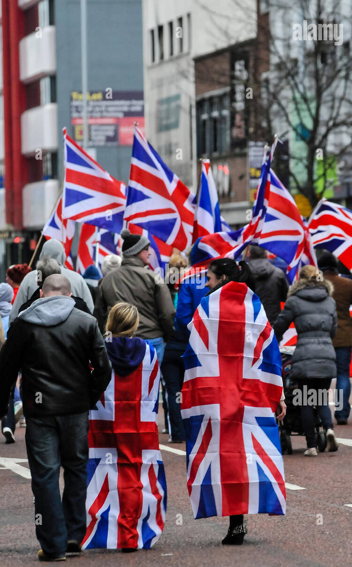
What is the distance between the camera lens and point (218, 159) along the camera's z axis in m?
47.4

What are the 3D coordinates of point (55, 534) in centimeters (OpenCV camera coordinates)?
(-73, 152, 723)

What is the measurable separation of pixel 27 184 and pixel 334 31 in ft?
90.5

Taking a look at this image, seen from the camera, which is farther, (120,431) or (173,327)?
(173,327)

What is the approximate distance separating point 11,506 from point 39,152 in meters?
37.2

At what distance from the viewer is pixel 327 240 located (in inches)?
642

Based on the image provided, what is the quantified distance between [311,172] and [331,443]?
19.9 meters

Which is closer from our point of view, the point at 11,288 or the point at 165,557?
the point at 165,557

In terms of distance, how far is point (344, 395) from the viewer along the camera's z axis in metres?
14.3

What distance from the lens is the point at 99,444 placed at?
7.81 meters

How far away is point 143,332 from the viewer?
1188cm

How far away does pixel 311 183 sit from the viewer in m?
31.2

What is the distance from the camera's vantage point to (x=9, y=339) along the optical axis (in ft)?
24.0

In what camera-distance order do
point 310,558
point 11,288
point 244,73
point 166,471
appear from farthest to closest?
point 244,73
point 11,288
point 166,471
point 310,558

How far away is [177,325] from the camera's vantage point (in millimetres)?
12058

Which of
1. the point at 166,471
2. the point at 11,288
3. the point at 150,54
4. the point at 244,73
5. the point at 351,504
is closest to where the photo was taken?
the point at 351,504

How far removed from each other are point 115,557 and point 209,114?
41841 mm

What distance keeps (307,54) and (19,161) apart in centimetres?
2864

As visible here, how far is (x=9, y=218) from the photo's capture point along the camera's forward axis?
58.6 m

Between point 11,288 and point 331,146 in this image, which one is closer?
point 11,288

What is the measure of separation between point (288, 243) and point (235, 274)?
744 centimetres

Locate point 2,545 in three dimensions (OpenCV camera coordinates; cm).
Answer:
(-114, 172, 784)

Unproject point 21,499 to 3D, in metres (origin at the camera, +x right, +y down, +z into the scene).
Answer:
(-1.24, 1.74, 9.62)
